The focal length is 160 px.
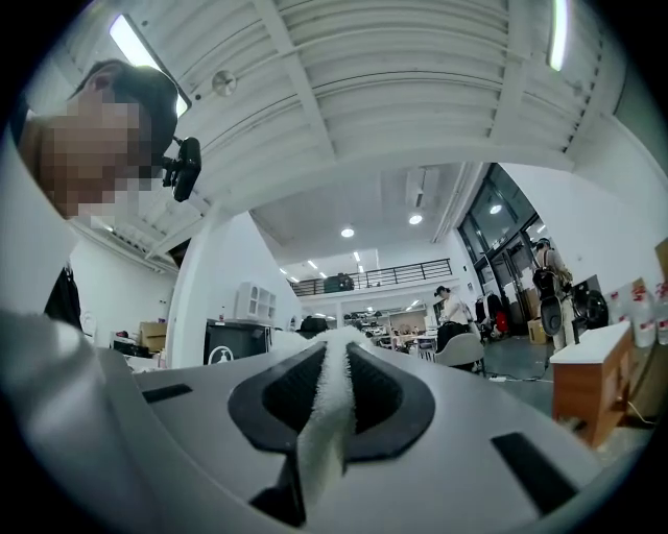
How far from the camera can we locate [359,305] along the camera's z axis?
663.7 cm

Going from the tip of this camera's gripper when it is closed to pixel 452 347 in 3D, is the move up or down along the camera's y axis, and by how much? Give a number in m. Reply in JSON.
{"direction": "down", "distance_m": 0.666}

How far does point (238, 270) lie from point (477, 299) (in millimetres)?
6943

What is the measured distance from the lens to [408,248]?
6.93 meters

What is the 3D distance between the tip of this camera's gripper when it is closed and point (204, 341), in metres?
1.82

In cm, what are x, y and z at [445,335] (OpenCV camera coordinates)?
(102.3, 66.0, 123.2)

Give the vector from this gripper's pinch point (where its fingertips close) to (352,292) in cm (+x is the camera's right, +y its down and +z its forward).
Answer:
(68.5, 111.4, 649.7)

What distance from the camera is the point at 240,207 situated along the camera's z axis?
1.69 m

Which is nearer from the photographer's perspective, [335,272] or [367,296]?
[367,296]

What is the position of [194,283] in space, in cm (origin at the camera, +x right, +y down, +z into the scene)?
(-137.8, 17.5, 121.7)

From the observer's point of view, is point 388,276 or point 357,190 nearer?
point 357,190

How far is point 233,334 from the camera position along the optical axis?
125.3 cm

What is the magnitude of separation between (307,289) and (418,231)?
18.863ft

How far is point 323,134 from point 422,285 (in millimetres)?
6501

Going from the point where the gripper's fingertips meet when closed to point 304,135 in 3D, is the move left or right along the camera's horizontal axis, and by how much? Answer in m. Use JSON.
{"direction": "left", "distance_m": 0.302}

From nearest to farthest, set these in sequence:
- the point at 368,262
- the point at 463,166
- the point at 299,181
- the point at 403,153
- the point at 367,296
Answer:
the point at 403,153 → the point at 299,181 → the point at 463,166 → the point at 367,296 → the point at 368,262

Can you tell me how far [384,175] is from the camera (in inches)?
176.80

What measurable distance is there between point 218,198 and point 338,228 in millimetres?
5187

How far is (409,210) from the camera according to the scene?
5658mm

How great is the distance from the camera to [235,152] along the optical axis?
1.28m

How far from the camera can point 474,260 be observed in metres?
4.67

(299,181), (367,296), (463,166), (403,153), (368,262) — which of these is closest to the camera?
(403,153)

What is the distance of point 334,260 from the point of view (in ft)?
23.53

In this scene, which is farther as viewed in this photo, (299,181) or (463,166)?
(463,166)

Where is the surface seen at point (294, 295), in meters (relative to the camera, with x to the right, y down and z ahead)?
(-1.409, 1.036, 5.177)

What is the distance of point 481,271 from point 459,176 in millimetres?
3300

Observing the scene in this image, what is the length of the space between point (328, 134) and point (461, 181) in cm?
496.6
